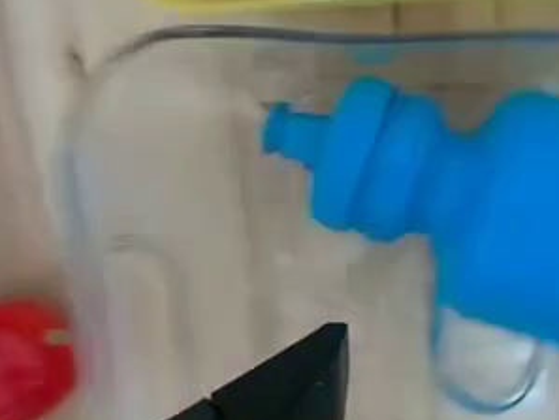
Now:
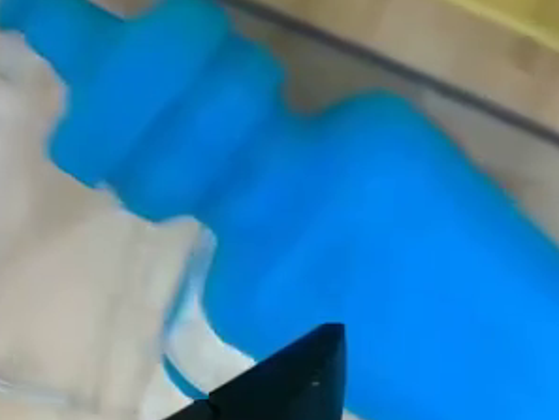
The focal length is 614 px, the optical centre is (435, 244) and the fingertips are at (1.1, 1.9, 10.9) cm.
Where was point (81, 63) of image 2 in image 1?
[314, 154]
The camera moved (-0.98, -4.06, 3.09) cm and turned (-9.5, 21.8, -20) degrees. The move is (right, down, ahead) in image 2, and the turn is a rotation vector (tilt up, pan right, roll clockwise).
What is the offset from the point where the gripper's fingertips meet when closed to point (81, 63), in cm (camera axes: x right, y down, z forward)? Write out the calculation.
In image 1: (314, 154)
Lens distortion: small
Corrected for the turn = (314, 154) rotated by (9.5, -21.8, 20) degrees = (99, -67)
Parallax in y = -67 - 63 = -130 px
Pixels from centre = -67 - 244 = -311 px
Depth = (focal length * move down - pixels from centre * move ahead) / parallax = (614 * (-4.06) - (-311) * 3.09) / (-130) = (-2492.84 - (-960.99)) / (-130) = -1531.85 / (-130) = 11.8 cm
Right of the camera = (x - centre x) * depth / focal length = (81 - 435) * 11.8 / 614 = -6.8 cm
Down from the camera = (y - centre y) * depth / focal length = (63 - 244) * 11.8 / 614 = -3.5 cm
From the fingertips = (right, down, depth) - fingertips = (-6.8, -3.5, 11.8) - (1.1, 1.9, 10.9) = (-7.9, -5.4, 0.9) cm
Between the fingers? no
